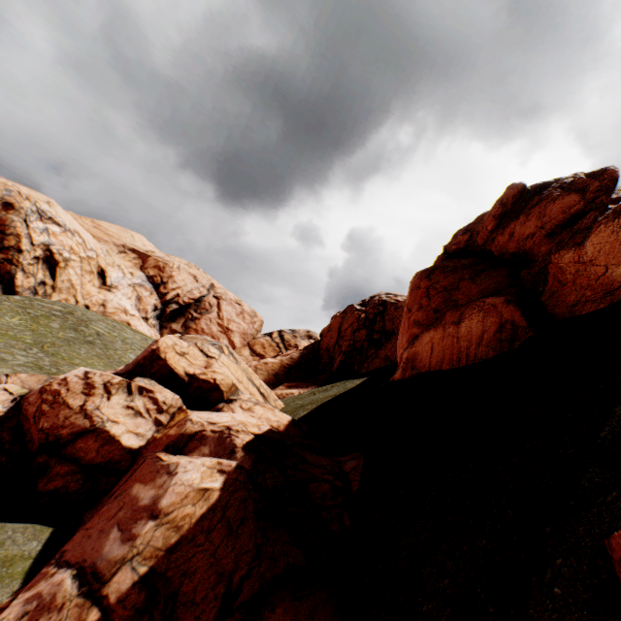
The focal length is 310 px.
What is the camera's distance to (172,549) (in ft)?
22.2

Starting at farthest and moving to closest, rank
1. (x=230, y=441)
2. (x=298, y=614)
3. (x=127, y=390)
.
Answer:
(x=127, y=390)
(x=230, y=441)
(x=298, y=614)

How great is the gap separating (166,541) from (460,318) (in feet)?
42.2

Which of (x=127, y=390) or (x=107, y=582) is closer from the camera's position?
(x=107, y=582)

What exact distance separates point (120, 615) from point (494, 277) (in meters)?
16.6

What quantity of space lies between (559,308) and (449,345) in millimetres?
4152

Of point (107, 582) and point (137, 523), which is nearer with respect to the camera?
point (107, 582)

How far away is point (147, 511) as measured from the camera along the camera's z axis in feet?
24.2

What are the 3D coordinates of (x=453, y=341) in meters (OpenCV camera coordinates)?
(6.30, 1.35, 13.66)

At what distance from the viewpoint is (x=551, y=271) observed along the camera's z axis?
36.9 ft

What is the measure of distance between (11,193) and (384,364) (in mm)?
42730

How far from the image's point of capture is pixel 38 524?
9.89m

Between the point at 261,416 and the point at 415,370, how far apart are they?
8.19m

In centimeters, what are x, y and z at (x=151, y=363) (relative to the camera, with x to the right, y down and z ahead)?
(-797, 266, 1560)

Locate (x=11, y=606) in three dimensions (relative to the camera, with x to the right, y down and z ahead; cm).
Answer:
(-610, 604, 632)

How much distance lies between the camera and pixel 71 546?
7977mm

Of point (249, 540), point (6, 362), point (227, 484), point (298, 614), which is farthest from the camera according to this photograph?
point (6, 362)

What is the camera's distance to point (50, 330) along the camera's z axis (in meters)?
26.7

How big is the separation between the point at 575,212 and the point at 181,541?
16.4m

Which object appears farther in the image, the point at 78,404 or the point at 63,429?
the point at 78,404

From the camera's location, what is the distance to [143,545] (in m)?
6.75

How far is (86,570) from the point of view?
6.57 metres

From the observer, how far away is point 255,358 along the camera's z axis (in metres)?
62.2
